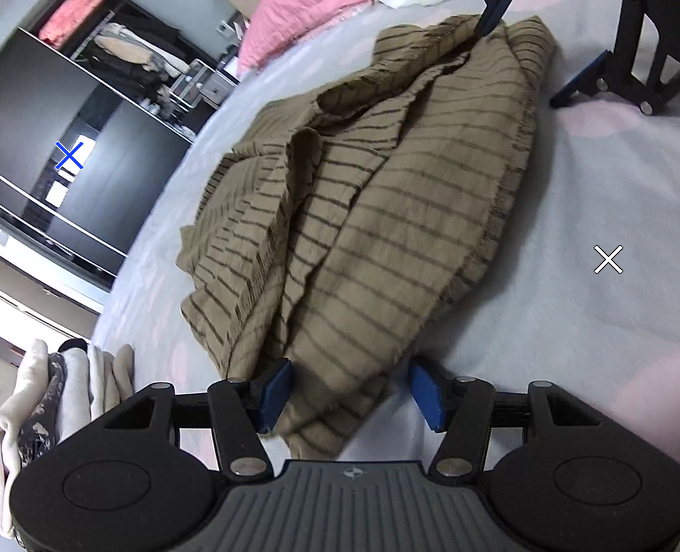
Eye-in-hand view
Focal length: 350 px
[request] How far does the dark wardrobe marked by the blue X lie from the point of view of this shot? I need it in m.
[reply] 1.78 m.
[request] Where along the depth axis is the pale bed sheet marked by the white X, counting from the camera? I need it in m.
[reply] 0.11 m.
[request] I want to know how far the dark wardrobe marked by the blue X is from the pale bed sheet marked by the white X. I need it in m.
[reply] 2.72 m.
